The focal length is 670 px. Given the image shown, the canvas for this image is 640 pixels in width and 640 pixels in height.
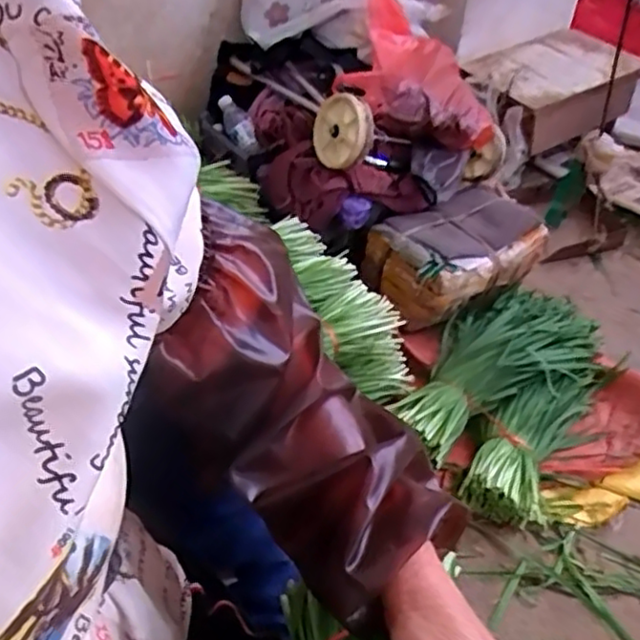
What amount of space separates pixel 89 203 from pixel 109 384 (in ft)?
0.201

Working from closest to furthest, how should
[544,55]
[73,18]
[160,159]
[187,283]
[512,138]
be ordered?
[73,18] < [160,159] < [187,283] < [512,138] < [544,55]

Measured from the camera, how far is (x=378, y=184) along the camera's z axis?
4.250ft

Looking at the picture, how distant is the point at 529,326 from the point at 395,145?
1.403 feet

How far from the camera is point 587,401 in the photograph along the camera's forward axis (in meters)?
1.255

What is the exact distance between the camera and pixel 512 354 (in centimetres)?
118.5

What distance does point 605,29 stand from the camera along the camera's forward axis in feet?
6.375

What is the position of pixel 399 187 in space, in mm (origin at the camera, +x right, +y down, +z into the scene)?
(156, -259, 1308)

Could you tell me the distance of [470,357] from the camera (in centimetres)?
119.5

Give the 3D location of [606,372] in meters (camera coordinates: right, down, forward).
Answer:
(0.553, 0.101, 1.294)

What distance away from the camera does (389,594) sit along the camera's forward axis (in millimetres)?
339

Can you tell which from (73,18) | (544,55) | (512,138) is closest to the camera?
(73,18)

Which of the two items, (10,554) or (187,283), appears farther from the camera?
(187,283)

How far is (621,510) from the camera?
1094 millimetres

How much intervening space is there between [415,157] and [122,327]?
3.690 feet

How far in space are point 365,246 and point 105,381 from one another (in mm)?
1184

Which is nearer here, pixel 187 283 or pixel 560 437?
pixel 187 283

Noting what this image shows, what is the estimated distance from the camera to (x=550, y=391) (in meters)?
1.174

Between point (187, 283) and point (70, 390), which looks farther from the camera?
point (187, 283)

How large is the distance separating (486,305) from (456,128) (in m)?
0.375

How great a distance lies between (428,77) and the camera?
139.8cm

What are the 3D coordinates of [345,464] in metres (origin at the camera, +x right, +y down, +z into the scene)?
(0.013, 0.076, 0.349)

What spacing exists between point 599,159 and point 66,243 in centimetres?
156.6
